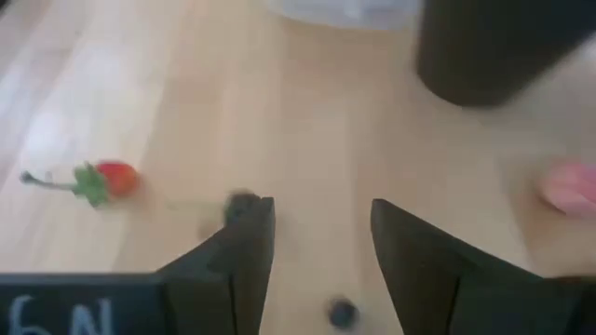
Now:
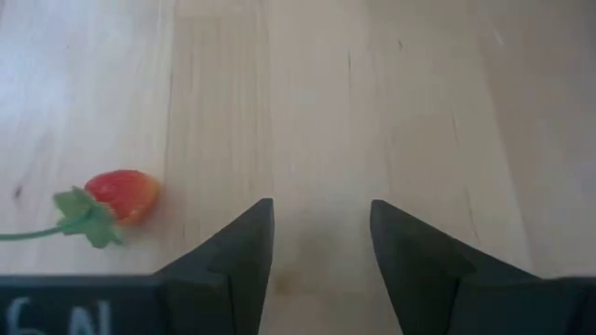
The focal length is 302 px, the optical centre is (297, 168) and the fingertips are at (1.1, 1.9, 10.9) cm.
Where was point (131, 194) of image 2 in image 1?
[120, 177]
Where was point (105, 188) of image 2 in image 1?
[106, 168]
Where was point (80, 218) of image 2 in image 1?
[86, 184]
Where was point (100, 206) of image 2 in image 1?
[101, 178]
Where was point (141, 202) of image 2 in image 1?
[125, 183]
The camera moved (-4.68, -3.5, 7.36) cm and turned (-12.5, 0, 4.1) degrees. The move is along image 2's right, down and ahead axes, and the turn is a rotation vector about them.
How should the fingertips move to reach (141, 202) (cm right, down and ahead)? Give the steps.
Same point in image 1: (125, 183)
Lens distortion: small
Corrected for the turn = (125, 183) rotated by (12.5, 0, -4.1) degrees = (123, 129)
Parallax in y = 129 − 202 = -73 px
Pixels from centre = 129 − 168 = -39 px
Depth = (focal length × move down − pixels from centre × move ahead) ÷ parallax = (302 × (-3.5) − (-39) × 7.36) ÷ (-73) = (-1057 − (-287.04)) ÷ (-73) = -769.96 ÷ (-73) = 10.5 cm
Right of the camera = (x − centre x) × depth ÷ focal length = (141 − 297) × 10.5 ÷ 302 = -5.4 cm
Down from the camera = (y − centre y) × depth ÷ focal length = (202 − 168) × 10.5 ÷ 302 = 1.2 cm
Offset = (right, down, depth) − fingertips = (-5.4, 1.2, 10.5) − (1.1, 1.9, 10.9) = (-6.5, -0.7, -0.4) cm
Is that point where the fingertips would close? no
